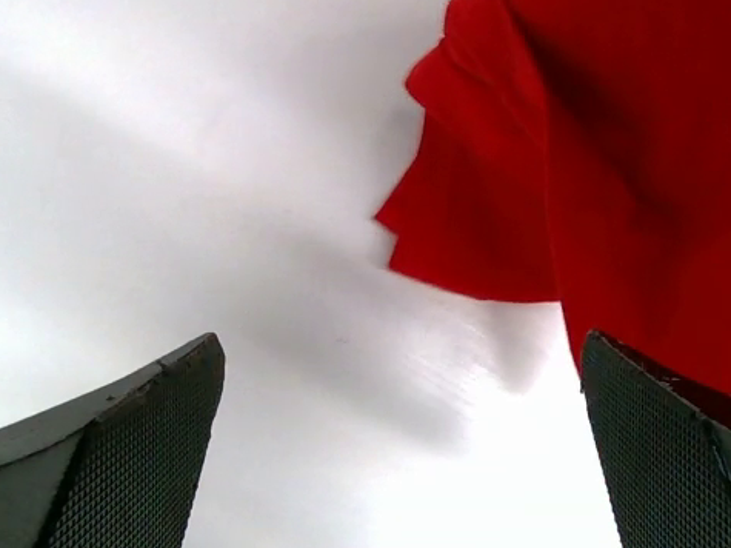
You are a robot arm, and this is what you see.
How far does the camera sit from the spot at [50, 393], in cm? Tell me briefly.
In camera coordinates, the spot at [50, 393] has a depth of 31.9 cm.
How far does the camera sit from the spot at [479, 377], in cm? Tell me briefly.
The spot at [479, 377] has a depth from the camera of 30.8 cm.
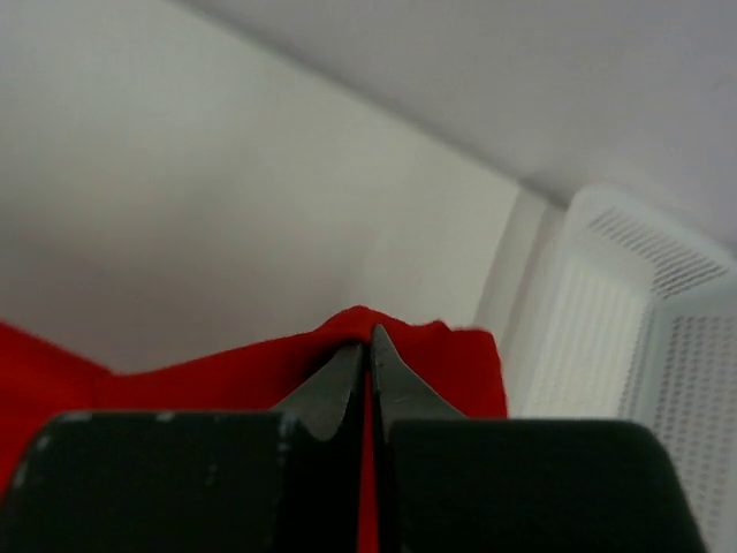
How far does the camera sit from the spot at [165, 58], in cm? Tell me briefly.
In camera coordinates, the spot at [165, 58] has a depth of 49.9 cm.
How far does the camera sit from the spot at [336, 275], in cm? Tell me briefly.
The spot at [336, 275] has a depth from the camera of 49.0 cm.
